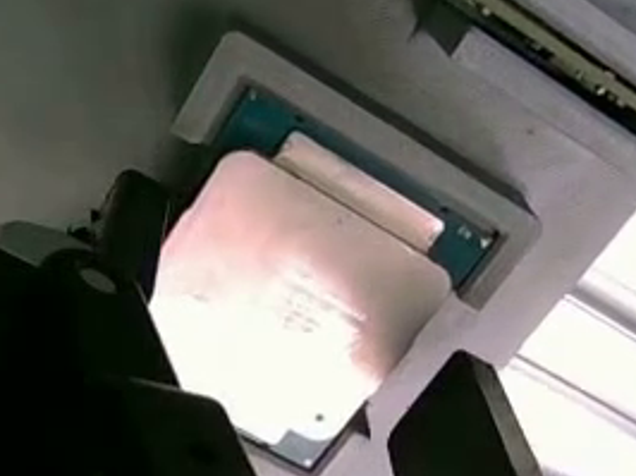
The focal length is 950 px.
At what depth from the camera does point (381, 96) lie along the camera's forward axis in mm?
156

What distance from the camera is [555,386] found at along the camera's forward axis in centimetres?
18.7

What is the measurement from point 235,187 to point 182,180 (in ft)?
0.057

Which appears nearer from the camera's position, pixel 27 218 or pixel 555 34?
pixel 555 34

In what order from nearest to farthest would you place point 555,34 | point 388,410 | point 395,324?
1. point 555,34
2. point 395,324
3. point 388,410

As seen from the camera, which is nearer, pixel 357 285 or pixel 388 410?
pixel 357 285

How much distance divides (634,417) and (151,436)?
13.1cm

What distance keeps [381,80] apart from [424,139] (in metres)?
0.012

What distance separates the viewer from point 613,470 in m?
0.196

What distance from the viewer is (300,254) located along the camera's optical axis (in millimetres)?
149

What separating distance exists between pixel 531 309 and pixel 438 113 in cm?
4.0

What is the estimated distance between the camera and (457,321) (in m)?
0.170

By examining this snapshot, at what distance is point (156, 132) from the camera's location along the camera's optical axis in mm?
156

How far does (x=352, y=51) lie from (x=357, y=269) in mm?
34

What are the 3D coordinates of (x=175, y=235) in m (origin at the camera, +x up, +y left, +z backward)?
(0.000, 0.022, -0.147)

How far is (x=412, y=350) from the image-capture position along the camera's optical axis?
0.562ft

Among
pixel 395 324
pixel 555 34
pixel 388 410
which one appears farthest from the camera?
pixel 388 410

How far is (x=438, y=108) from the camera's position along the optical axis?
15.7 centimetres

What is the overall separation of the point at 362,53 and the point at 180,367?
0.058 metres

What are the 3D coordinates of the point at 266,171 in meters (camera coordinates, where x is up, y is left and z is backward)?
(0.010, 0.008, -0.143)

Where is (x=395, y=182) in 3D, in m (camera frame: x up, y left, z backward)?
(0.008, -0.012, -0.151)

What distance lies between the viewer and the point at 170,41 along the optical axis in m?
0.151

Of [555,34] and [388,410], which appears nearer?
[555,34]
